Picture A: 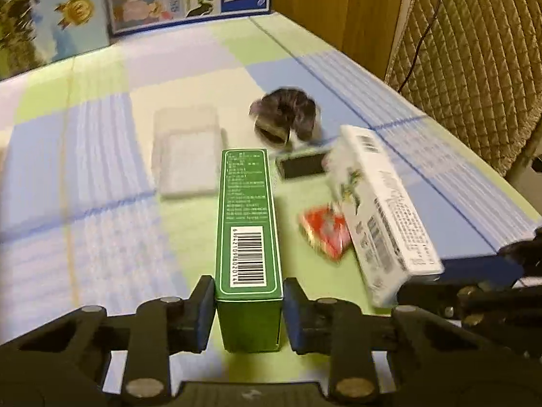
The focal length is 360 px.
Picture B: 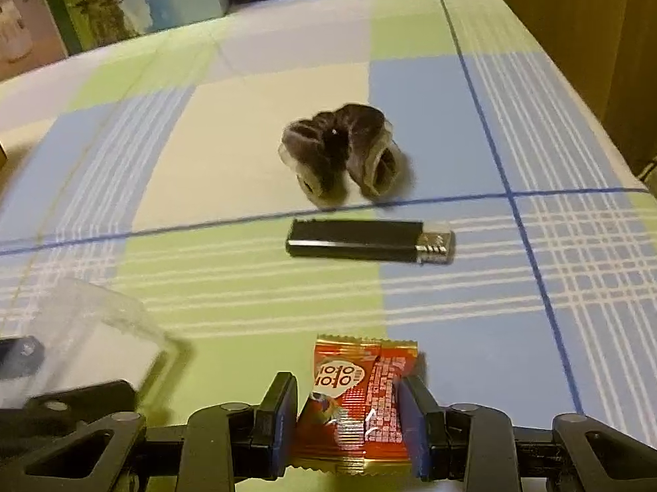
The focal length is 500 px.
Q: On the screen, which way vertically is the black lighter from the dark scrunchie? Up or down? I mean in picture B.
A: Down
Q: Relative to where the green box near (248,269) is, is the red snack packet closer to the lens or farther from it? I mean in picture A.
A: Farther
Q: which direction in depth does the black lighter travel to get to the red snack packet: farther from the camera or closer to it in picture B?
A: Closer
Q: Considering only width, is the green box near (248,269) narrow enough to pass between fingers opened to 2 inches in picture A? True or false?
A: True
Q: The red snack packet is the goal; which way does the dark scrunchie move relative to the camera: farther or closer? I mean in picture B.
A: Closer
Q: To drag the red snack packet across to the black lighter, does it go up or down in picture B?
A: Up
